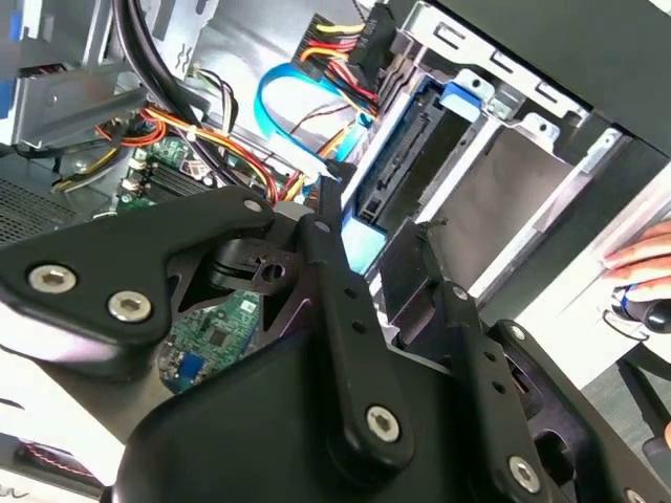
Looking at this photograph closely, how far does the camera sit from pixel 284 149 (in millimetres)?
160

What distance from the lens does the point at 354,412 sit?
6.3cm

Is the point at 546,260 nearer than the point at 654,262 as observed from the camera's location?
Yes

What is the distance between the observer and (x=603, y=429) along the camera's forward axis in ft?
0.309

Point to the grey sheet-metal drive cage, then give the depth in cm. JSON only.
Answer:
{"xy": [519, 189], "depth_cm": 24.1}

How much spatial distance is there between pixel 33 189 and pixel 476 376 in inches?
14.64

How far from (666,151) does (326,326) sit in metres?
0.165

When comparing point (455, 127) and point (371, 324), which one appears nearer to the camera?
point (371, 324)

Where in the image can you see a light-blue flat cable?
(261, 106)

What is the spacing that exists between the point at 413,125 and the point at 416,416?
0.464ft

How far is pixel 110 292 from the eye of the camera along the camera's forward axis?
6.7 cm

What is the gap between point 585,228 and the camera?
181 mm

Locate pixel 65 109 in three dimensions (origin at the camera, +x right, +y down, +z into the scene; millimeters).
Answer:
(-142, -74, 217)

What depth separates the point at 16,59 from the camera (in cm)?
16.3

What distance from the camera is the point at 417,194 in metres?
0.200

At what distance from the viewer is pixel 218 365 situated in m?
0.447

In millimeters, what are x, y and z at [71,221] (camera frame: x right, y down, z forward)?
(-205, -21, 322)

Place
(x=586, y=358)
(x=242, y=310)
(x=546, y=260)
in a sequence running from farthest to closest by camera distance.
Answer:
(x=586, y=358), (x=242, y=310), (x=546, y=260)

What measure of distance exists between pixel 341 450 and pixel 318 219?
0.225 feet
